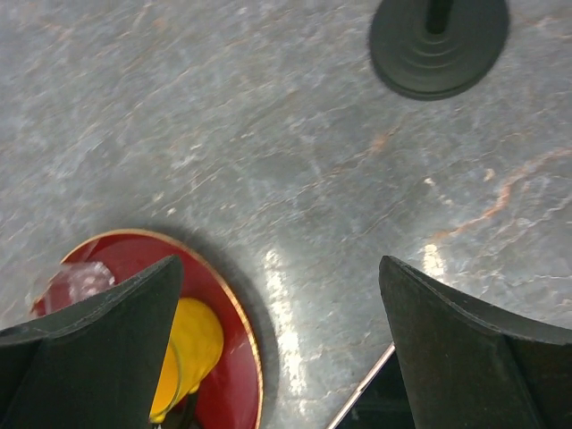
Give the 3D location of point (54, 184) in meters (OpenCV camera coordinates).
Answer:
(-0.295, -0.039, 0.443)

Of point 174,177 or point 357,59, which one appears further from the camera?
point 174,177

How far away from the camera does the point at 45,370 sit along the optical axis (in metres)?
0.065

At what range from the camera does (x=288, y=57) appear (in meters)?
0.348

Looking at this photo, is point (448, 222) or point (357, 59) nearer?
point (448, 222)

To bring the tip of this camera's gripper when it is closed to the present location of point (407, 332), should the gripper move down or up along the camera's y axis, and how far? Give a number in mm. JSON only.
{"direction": "down", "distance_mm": 19}

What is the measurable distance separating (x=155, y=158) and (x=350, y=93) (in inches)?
8.84

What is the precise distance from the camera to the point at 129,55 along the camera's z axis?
40.7 cm

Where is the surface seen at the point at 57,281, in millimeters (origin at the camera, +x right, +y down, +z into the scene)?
(-260, 77, 397)

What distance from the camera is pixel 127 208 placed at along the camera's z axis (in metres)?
0.407

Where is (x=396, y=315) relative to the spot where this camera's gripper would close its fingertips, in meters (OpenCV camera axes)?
(0.043, 0.016, -0.022)

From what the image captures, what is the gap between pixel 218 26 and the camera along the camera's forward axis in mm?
371

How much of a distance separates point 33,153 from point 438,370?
0.532 meters

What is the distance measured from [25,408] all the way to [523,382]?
0.292 feet

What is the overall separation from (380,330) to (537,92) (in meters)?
0.241

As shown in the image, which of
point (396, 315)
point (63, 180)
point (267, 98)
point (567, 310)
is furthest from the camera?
point (63, 180)

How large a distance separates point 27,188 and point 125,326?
0.471 m

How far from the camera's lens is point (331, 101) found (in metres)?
0.334

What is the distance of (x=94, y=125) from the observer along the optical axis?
1.387ft

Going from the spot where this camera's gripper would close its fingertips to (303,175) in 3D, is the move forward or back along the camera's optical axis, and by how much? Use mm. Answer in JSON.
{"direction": "forward", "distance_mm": 194}

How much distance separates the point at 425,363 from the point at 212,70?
35.7 cm

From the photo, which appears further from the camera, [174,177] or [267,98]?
[174,177]

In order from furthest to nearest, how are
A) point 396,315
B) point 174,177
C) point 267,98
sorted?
point 174,177, point 267,98, point 396,315

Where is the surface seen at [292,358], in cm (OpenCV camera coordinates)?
(0.8, 14.3, 34.6)

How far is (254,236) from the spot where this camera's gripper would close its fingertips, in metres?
0.212

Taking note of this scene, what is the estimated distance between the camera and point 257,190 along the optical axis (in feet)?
1.173

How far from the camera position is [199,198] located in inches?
14.88
